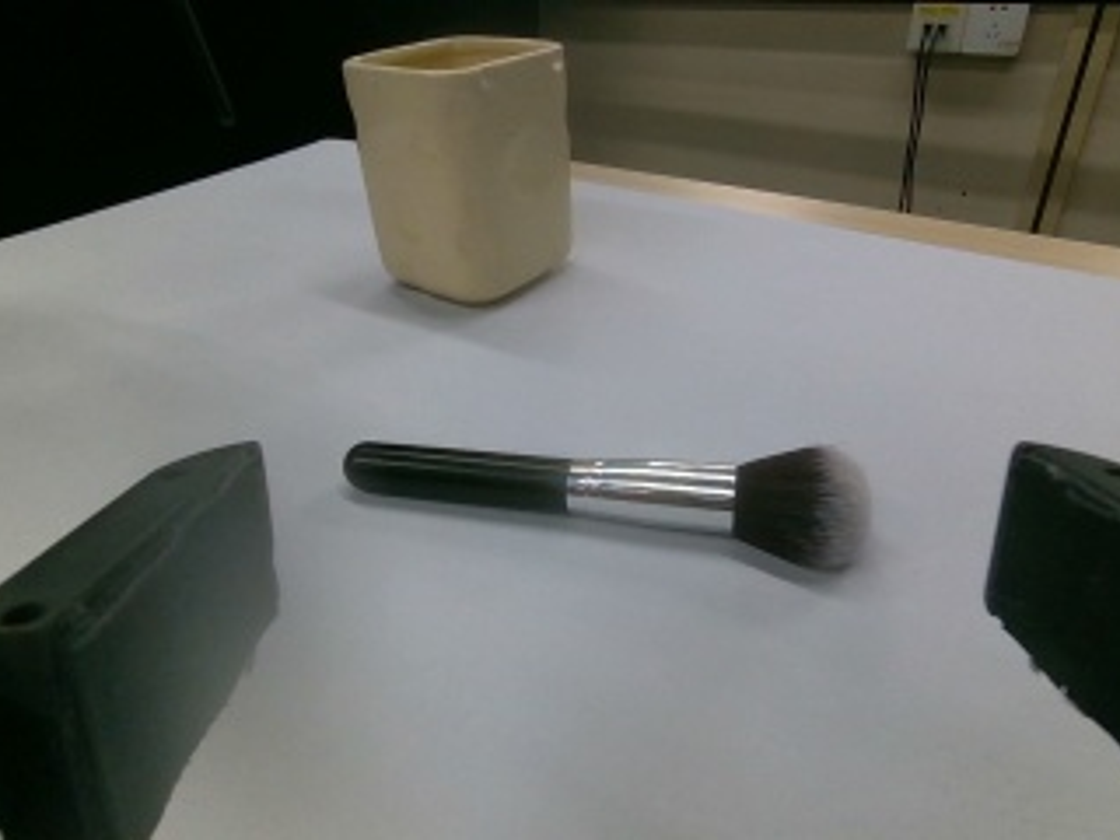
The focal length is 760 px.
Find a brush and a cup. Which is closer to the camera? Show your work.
Brush: at (789, 498), depth ≈ 21.1 cm
Cup: at (456, 96), depth ≈ 31.1 cm
Depths: 21.1 < 31.1
Closer to the camera: brush
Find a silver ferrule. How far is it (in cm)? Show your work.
Position in the image: (673, 495)
Endpoints: (567, 484), (731, 499)
Apparent span = √((731 - 567)² + (499 - 484)²) = 165 px
Actual span ≈ 4.9 cm
Depth = focal length × actual span / apparent span = 760 × 4.9 / 165 = 22.6 cm
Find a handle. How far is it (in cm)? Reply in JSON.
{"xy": [495, 481], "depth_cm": 24.1}
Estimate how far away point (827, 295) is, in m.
0.360
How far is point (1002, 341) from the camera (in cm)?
31.5
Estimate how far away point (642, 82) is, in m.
1.569
